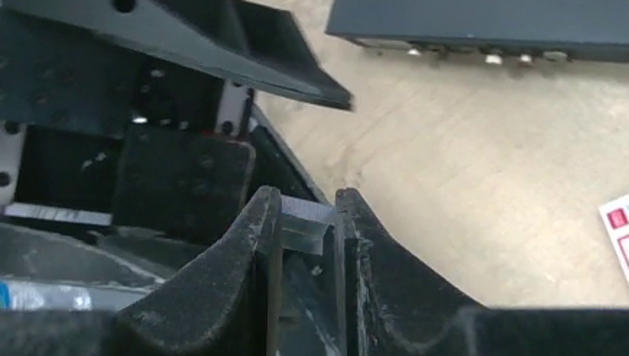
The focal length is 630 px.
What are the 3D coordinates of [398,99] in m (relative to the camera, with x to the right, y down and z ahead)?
(0.066, -0.063, 0.497)

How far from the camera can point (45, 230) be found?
8.49 inches

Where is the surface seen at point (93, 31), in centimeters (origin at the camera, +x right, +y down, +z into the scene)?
(-7.2, -4.8, 20.2)

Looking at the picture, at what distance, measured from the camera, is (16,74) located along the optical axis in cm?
21.3

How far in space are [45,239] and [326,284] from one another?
31.8 centimetres

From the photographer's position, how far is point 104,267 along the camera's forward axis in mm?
211

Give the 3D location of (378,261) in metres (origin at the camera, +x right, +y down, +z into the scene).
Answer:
(0.010, 0.013, 0.097)

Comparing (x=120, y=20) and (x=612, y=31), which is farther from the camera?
(x=612, y=31)

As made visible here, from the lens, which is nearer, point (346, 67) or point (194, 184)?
point (194, 184)

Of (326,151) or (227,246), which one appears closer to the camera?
(227,246)

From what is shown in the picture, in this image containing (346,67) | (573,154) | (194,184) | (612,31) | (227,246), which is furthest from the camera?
(346,67)

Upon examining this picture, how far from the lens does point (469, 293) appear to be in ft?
1.40

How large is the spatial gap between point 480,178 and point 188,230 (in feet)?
0.81

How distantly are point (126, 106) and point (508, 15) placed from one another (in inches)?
10.11

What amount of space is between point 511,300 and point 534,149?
0.319ft

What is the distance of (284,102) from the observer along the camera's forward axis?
59.6 cm

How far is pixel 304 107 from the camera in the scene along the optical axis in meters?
0.57

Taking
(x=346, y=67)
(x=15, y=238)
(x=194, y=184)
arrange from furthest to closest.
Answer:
(x=346, y=67) > (x=194, y=184) > (x=15, y=238)

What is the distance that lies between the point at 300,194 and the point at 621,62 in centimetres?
28.1

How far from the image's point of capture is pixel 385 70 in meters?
0.51

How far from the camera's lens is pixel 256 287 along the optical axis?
0.09 meters

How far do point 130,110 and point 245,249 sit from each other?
0.480ft

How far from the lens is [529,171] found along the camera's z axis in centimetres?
40.7
